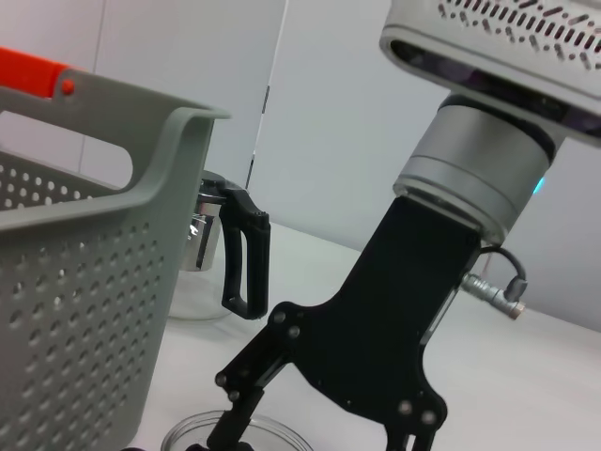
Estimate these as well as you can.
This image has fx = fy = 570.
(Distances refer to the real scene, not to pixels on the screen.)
need distance point 457,202 to point 132,297
~6 inches

What is the distance between the camera and point 397,270?
~10 inches

Depth estimate for point 132,297, please.
~10 inches

Find the real distance, not the image one, between point 449,111 and point 180,52.
~19 inches

Compute the depth of point 457,202 in camera coordinates.
~9 inches

distance from camera to point 143,352?
~12 inches

